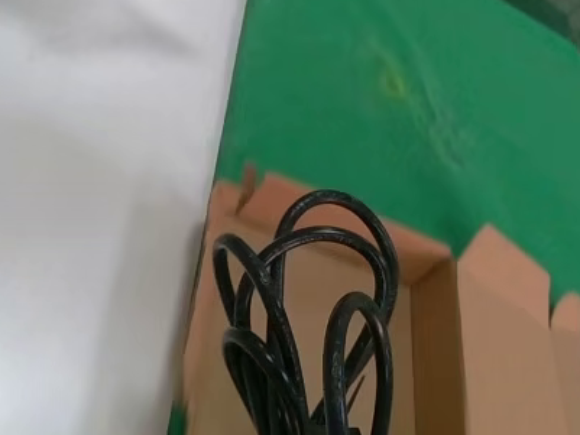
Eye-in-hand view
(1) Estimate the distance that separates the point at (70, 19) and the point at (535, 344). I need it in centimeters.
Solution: 49.8 cm
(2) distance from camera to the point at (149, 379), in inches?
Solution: 14.1 in
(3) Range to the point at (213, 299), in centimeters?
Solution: 38.5 cm
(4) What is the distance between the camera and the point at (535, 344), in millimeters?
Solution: 522 mm
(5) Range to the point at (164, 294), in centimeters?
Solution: 39.0 cm
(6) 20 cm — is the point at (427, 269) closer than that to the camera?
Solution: No
